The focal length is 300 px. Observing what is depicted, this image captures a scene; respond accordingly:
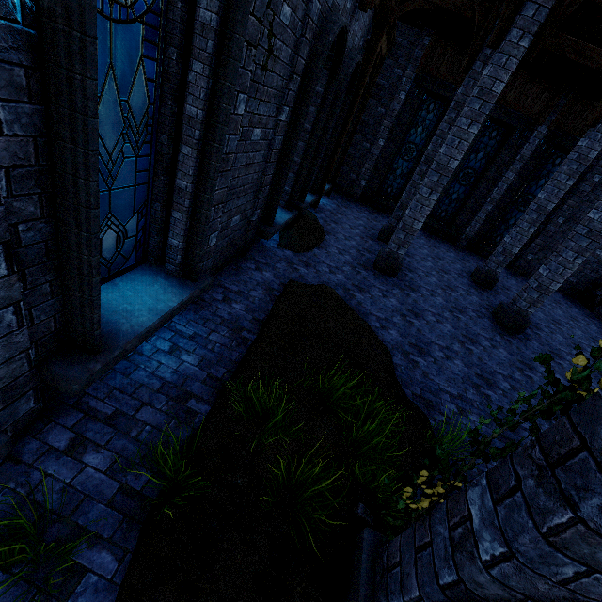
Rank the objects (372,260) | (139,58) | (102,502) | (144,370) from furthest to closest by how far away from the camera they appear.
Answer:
(372,260) → (144,370) → (139,58) → (102,502)

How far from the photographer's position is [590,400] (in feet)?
4.60

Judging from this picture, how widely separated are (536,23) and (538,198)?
5557 mm

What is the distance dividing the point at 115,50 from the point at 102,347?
2.65 metres

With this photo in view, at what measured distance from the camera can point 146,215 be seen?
380 cm

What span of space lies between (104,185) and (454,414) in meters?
5.83

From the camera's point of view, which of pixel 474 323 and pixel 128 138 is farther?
pixel 474 323

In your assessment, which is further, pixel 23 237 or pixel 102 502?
pixel 102 502

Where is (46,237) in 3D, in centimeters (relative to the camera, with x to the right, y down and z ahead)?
(-188, -47, 222)

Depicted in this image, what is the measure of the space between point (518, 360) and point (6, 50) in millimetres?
9536

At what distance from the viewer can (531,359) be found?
307 inches

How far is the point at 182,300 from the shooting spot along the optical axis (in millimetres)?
4047

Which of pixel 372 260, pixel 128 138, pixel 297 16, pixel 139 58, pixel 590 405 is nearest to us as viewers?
pixel 590 405

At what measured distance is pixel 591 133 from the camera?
8844 mm

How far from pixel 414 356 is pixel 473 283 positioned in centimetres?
708

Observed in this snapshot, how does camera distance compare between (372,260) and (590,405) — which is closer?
(590,405)

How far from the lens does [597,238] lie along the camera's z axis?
24.0ft

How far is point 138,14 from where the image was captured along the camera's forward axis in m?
2.56

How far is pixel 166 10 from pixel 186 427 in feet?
13.2

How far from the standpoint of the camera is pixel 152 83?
3.01 meters

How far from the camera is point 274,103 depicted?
494cm

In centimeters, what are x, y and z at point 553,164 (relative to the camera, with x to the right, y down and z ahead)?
(1124, -609, 1340)

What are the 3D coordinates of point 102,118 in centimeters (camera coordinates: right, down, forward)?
(-176, -162, 267)
